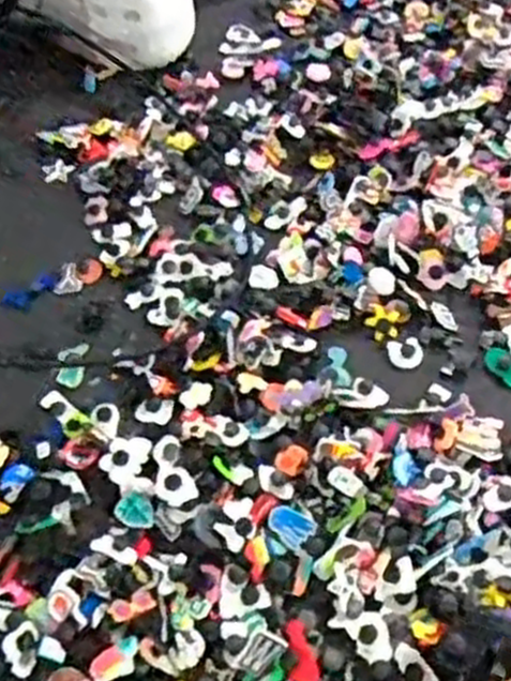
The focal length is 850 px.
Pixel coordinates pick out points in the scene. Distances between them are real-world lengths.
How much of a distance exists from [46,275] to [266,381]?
209 mm

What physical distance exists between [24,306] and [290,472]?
25.6 centimetres

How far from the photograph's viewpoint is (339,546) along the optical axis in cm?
52.1

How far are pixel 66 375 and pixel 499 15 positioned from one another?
0.559 metres

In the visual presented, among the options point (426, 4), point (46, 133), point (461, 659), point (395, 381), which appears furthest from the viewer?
point (426, 4)

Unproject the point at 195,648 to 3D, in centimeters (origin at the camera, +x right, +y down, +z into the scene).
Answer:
(-3.4, 17.8, 50.7)

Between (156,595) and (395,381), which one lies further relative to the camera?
(395,381)

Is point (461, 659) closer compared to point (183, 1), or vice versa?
point (461, 659)

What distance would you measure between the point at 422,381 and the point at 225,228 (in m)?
0.212

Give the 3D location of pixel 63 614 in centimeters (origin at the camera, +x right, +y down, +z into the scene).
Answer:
(-11.1, 15.8, 51.4)

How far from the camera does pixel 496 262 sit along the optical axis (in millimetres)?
654

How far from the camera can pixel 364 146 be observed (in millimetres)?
738

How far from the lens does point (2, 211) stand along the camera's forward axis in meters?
0.730

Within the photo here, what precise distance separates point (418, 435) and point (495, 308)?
12.6cm

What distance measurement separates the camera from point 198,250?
686 millimetres

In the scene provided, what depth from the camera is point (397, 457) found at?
1.801ft

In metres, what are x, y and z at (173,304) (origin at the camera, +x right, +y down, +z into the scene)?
(-0.063, -0.028, 0.657)

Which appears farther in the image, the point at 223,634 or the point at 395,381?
the point at 395,381

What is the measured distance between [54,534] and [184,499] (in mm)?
85

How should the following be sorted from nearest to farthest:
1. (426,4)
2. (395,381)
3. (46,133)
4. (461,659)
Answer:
(461,659) < (395,381) < (46,133) < (426,4)

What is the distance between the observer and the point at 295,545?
53.9cm

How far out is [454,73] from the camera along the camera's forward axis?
0.785 m

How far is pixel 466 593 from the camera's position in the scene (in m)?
0.506
